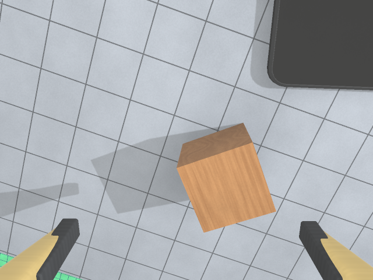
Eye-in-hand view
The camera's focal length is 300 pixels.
Comparing the cube at column 224, row 178 and pixel column 39, row 208, the more distant object is pixel column 39, row 208.
Measured from the camera, pixel column 79, row 102 is 19.3 centimeters away.
The 3D distance between the cube at column 224, row 178 and pixel column 12, row 55 comes to 15.2 centimeters.
